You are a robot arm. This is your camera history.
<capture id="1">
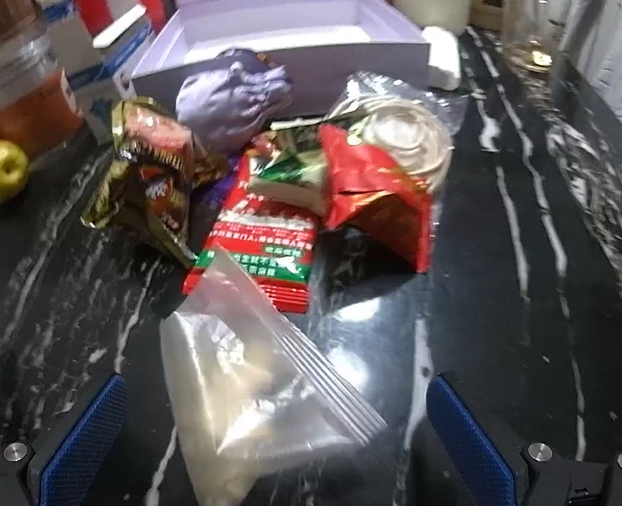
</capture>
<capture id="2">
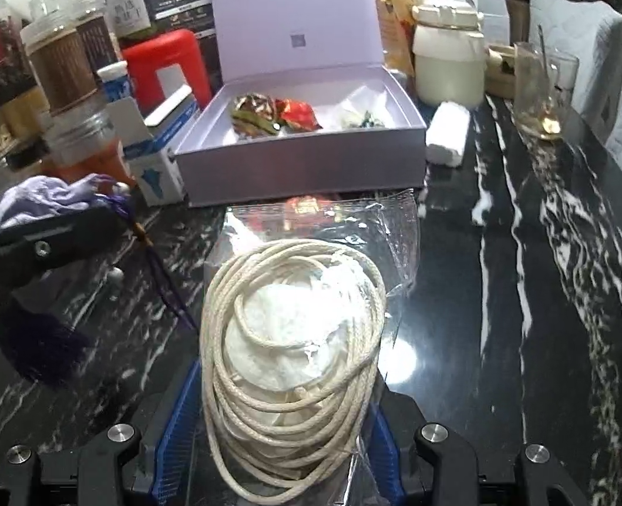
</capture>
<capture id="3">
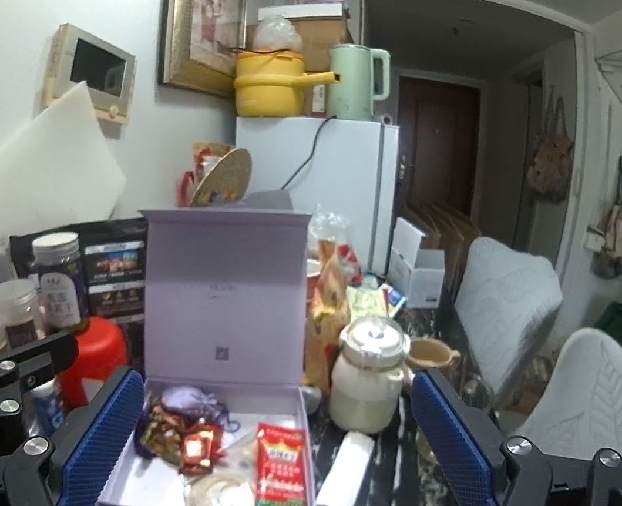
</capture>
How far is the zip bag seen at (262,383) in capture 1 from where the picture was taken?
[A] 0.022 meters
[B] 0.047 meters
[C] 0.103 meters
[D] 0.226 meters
[C]
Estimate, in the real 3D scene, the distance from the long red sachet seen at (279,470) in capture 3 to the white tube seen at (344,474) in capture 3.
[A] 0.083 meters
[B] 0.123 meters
[A]
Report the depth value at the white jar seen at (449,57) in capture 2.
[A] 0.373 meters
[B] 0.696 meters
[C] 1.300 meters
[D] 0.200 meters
[A]
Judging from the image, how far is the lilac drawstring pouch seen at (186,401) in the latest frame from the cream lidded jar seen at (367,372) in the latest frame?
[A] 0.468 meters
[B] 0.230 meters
[B]
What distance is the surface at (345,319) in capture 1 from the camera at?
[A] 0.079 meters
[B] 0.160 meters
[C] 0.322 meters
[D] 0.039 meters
[B]
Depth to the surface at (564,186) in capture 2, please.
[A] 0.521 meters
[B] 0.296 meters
[B]
